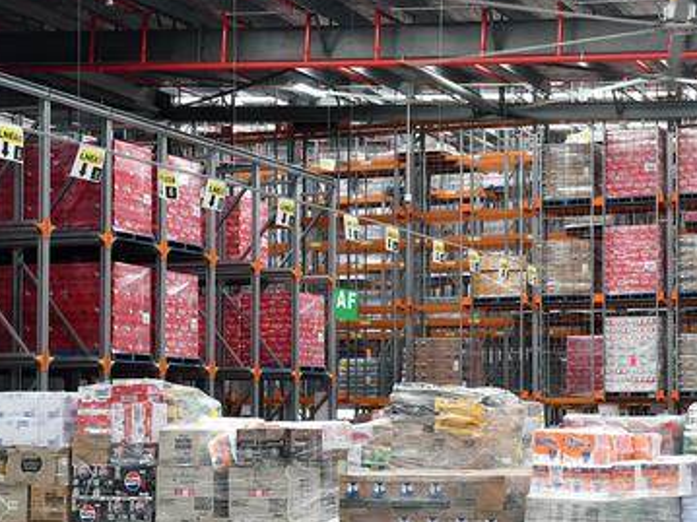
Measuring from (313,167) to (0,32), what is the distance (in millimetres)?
7670

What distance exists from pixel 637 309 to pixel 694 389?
1.73 metres

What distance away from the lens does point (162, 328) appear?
831 inches

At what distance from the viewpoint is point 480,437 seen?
10.7 m

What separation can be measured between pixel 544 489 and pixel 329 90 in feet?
60.8

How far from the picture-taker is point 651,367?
23.0 m

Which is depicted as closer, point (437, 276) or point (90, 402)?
point (90, 402)

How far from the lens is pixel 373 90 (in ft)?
91.1

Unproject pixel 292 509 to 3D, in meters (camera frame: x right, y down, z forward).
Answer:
(-0.39, 1.73, 11.13)

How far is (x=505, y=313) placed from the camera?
26.1 metres

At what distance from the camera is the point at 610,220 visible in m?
25.6

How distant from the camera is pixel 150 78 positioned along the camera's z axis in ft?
84.3

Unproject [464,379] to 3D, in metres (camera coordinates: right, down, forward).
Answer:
(1.92, 1.96, 26.32)

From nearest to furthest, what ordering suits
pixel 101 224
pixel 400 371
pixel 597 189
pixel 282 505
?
1. pixel 282 505
2. pixel 101 224
3. pixel 597 189
4. pixel 400 371

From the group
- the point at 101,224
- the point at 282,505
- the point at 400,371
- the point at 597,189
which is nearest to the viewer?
the point at 282,505

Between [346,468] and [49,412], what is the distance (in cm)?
224

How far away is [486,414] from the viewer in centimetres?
1087

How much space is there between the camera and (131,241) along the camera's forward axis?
20.3 m

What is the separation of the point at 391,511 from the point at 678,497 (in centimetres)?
187

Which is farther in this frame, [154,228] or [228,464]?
[154,228]

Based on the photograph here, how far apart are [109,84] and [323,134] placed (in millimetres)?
4971

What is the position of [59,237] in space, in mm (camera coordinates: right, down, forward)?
(-3551, -284, 19811)

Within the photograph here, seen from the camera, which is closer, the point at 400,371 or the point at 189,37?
the point at 189,37
